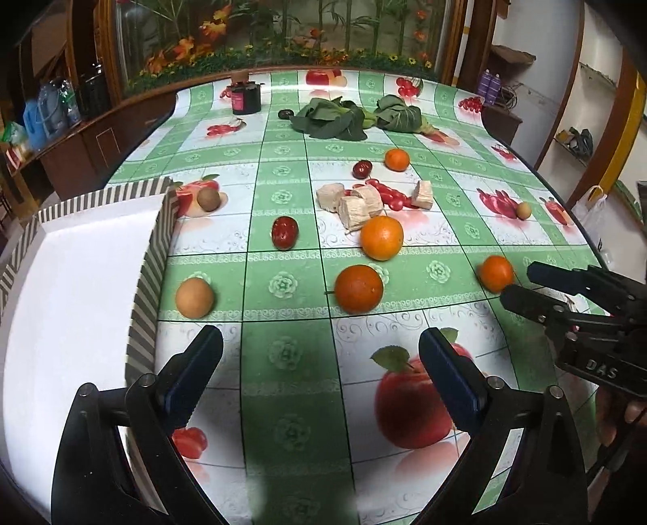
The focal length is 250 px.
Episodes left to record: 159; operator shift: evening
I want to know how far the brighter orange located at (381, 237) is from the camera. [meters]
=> About 0.174 meters
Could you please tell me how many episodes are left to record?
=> 159 episodes
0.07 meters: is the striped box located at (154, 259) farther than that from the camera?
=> Yes
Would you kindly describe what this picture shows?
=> Black gripper jaws reach over a table with a green and white fruit-patterned cover, where small orange fruits, leaves, other food pieces and a white box with a striped rim are laid out.
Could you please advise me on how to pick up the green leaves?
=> Gently, without crushing them
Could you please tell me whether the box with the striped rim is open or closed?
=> The box is open at the top.
